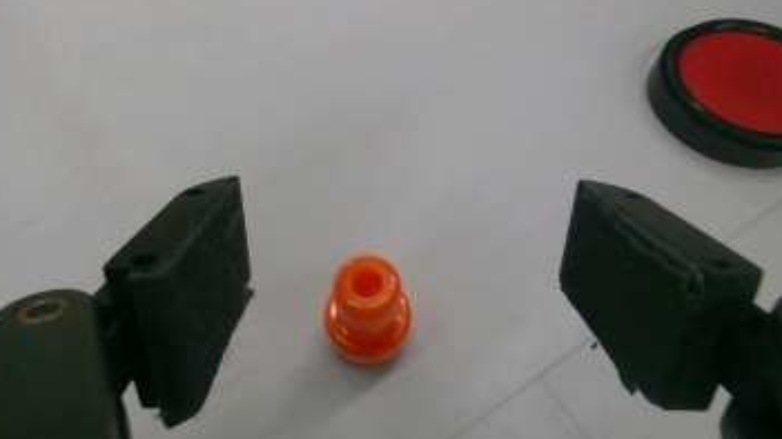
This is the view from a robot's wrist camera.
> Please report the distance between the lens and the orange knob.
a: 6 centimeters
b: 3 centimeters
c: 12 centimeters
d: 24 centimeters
c: 12 centimeters
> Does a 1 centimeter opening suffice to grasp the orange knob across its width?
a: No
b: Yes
a: No
